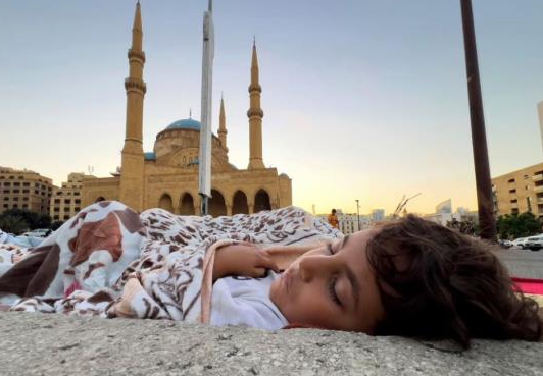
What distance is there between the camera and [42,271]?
133cm

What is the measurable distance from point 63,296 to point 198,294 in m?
0.75

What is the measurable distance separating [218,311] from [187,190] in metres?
18.7

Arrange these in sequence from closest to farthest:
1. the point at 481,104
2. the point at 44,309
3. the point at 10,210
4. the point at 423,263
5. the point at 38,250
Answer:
1. the point at 423,263
2. the point at 44,309
3. the point at 38,250
4. the point at 481,104
5. the point at 10,210

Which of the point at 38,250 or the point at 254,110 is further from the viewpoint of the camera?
the point at 254,110

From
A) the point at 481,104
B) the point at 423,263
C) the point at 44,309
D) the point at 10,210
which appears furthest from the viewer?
the point at 10,210

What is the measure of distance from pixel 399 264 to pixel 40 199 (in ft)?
189

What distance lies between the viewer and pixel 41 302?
1020 mm

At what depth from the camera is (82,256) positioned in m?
1.38

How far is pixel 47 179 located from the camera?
49.6 metres

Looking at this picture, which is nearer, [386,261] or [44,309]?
[386,261]

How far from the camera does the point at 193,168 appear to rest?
2079 cm

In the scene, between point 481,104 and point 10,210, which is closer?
point 481,104

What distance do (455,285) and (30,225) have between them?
41.1 metres

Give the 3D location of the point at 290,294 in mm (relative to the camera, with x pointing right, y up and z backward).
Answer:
(53, -307, -918)

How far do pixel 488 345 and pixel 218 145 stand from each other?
25206 mm

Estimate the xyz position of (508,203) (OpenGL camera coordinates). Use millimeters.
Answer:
(26628, -1752, -36701)

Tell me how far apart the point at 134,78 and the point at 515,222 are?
101 feet

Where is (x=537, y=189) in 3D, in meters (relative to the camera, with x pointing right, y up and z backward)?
(26.84, -0.13, -33.09)

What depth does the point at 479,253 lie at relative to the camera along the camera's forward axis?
81 cm

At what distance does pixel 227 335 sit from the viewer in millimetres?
572

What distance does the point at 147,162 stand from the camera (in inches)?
834

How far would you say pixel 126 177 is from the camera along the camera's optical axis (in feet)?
58.3
